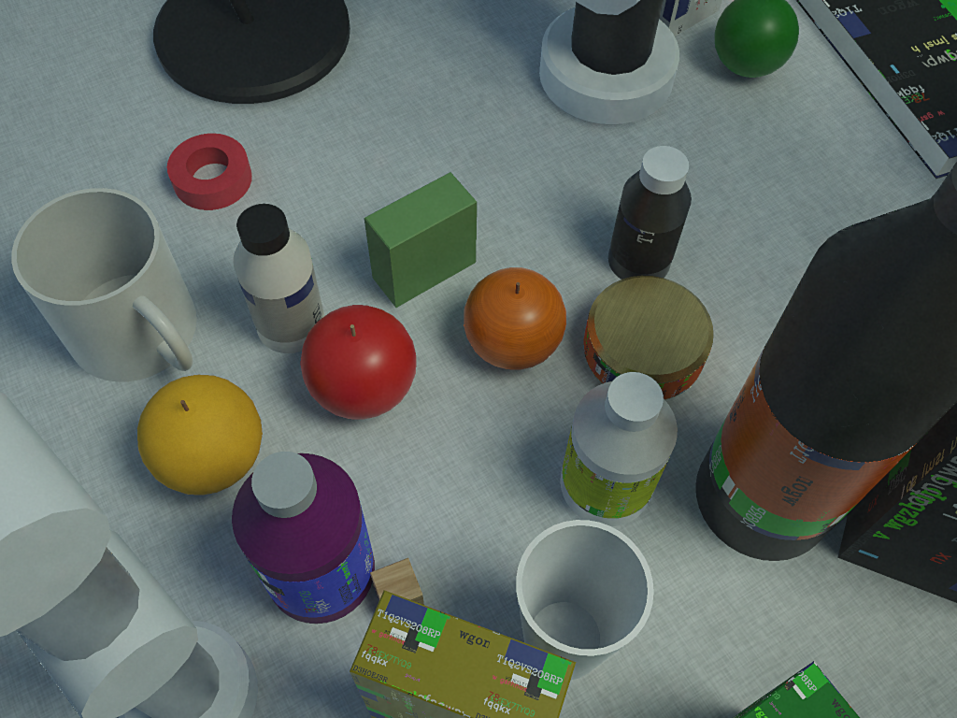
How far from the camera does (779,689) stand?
44.1 cm

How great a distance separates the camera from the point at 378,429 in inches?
25.38

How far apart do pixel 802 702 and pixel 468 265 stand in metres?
0.384

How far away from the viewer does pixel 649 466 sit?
21.25 inches

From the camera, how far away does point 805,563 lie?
1.980 ft

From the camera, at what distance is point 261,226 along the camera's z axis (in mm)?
582

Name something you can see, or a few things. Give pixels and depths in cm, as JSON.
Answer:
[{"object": "bottle", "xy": [650, 215], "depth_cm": 63.8}]

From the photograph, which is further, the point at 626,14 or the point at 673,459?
the point at 626,14

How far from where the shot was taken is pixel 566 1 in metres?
0.853

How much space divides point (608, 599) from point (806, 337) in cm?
20.1

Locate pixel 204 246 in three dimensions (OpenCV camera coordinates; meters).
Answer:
(-0.204, -0.084, 0.717)

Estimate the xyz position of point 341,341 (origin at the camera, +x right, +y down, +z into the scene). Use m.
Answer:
(-0.085, -0.011, 0.598)

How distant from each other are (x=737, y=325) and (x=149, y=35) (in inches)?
21.56

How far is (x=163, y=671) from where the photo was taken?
41.6 centimetres

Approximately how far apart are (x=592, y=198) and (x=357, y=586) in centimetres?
35.3

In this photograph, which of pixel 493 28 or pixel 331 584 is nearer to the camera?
pixel 331 584

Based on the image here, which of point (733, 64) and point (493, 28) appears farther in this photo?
point (493, 28)

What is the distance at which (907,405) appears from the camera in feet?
1.365
